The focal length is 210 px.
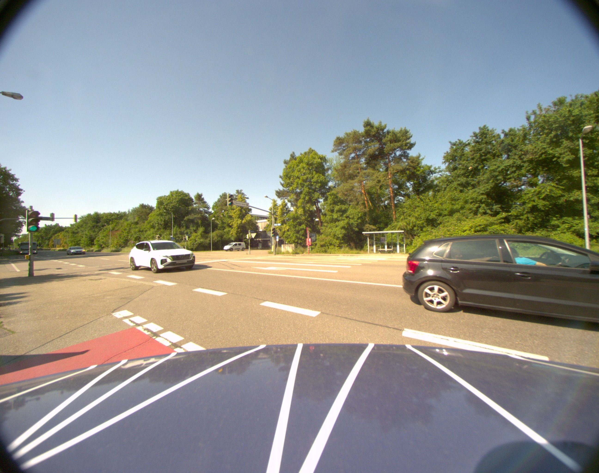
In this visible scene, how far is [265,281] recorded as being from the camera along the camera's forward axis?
8.10 m

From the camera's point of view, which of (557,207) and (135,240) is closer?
(557,207)

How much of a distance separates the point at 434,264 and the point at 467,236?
1831 centimetres

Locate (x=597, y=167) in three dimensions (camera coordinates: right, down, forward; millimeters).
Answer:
(26258, -6327, 18604)

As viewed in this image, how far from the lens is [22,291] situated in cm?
786

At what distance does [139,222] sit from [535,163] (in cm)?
8323

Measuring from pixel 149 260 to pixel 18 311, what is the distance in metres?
5.06

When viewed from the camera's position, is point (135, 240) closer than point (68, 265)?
No

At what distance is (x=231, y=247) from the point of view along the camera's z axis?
42796mm

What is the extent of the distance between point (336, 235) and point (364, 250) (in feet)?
13.4

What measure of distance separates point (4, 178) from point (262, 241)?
56.3m

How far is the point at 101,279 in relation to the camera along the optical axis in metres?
9.95

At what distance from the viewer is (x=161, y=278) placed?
30.9ft

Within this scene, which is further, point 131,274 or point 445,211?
point 445,211

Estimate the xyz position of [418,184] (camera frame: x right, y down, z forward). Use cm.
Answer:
(2095, -970, 3745)

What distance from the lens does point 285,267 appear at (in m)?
11.9

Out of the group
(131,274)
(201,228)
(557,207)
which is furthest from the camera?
(201,228)

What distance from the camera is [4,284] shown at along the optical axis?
9622 mm

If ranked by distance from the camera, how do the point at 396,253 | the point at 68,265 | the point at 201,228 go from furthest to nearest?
the point at 201,228, the point at 68,265, the point at 396,253

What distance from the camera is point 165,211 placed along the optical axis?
53887 millimetres

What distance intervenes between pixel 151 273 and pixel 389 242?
2314cm

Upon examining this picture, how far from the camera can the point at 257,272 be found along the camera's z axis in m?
10.3

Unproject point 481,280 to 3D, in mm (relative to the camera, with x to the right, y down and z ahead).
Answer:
(2937, 685, 3427)
